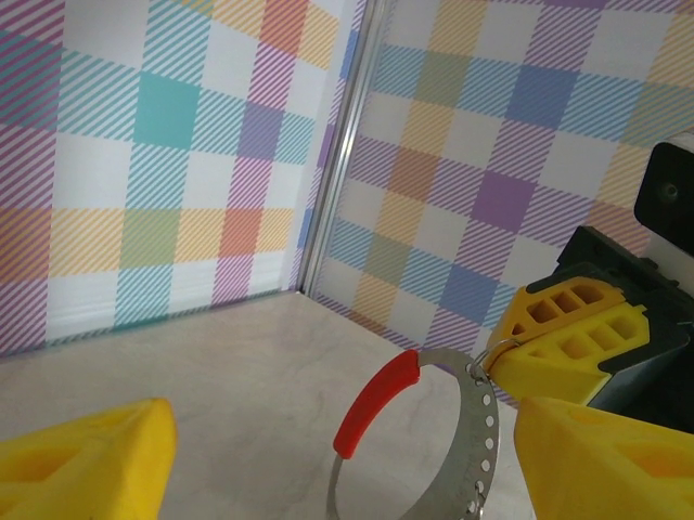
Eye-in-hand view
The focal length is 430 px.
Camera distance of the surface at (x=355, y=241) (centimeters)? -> 90.0
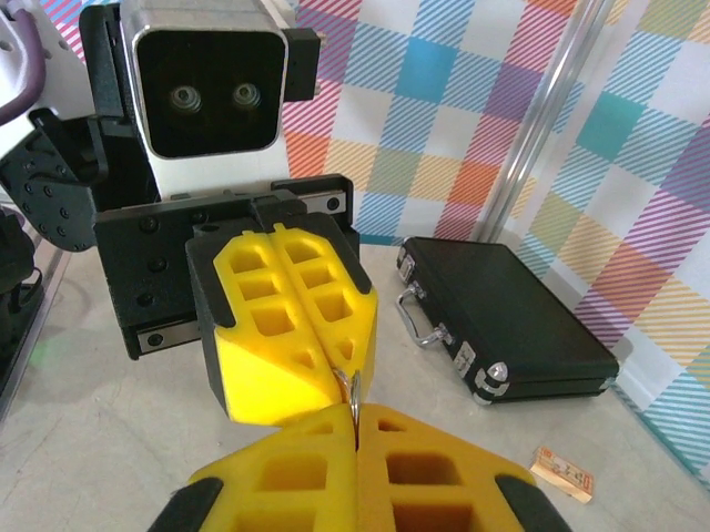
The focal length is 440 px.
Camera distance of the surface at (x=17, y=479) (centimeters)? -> 33.3
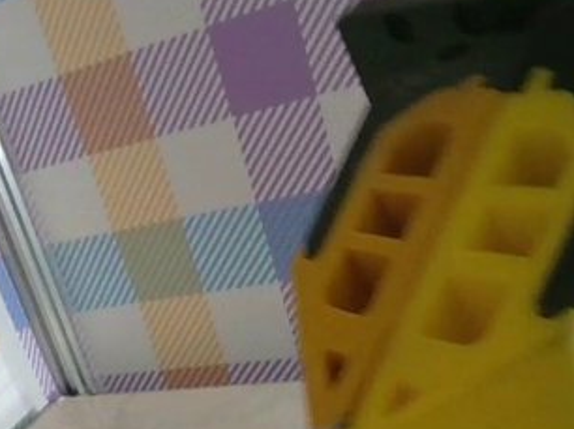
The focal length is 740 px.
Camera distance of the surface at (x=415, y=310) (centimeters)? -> 10.5
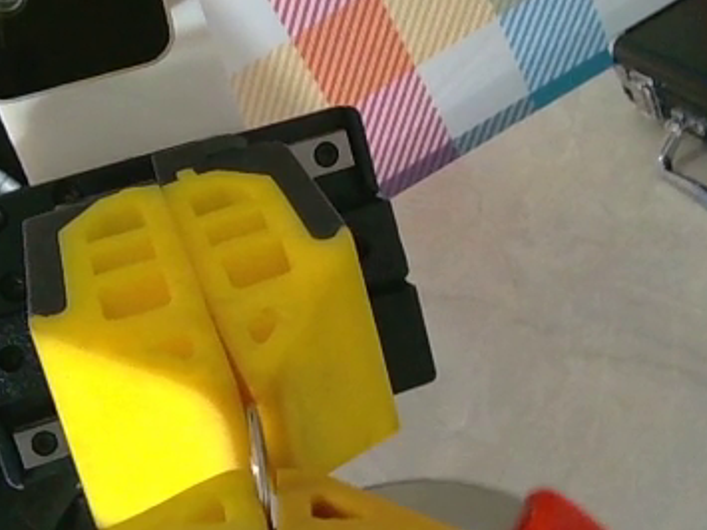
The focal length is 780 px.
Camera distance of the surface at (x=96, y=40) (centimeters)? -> 15.5
